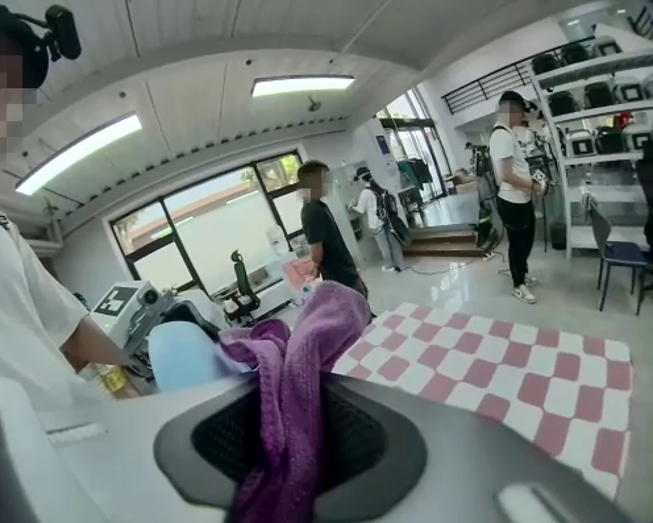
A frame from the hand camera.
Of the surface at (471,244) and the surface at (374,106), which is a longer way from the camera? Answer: The surface at (374,106), it's more distant.
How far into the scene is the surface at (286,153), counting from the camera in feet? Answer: Its depth is about 11.8 feet.
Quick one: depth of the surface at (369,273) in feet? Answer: Roughly 10.8 feet.
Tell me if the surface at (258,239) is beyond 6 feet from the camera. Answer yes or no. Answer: Yes.
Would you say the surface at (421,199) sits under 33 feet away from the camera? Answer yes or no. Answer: Yes.
